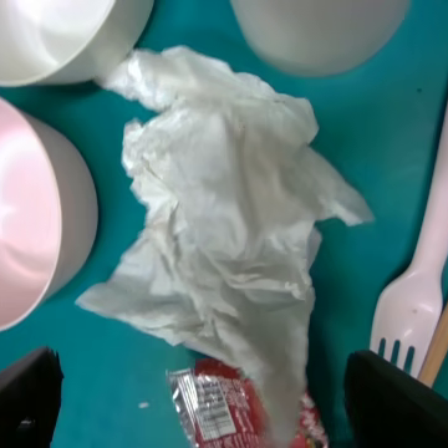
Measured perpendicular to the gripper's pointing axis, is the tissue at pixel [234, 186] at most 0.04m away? yes
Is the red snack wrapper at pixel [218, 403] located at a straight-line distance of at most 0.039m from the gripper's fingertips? no
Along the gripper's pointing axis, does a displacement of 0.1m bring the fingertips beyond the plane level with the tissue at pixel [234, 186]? yes
